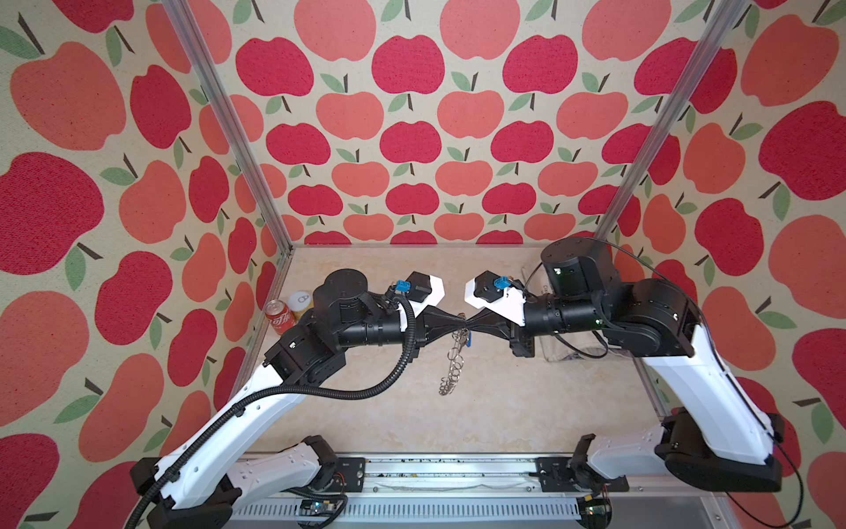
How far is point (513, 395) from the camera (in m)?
0.879
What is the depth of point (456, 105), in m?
0.905
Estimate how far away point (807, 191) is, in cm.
57.1
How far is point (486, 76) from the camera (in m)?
0.853
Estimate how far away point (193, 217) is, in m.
0.782
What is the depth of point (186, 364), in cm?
75.1
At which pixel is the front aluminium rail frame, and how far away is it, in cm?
(397, 492), 73.5 cm
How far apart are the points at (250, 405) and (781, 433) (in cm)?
65.2
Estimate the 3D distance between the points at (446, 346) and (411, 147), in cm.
70.2
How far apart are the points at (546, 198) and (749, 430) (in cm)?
87.8
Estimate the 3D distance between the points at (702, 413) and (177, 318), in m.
0.957
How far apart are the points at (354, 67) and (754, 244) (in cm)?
99.6
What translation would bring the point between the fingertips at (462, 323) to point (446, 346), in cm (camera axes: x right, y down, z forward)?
-2.7, 3.7, 0.0
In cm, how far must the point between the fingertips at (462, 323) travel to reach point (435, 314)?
5.5
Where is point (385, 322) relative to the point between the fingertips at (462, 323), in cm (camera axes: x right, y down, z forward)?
-12.0, -0.8, -4.7
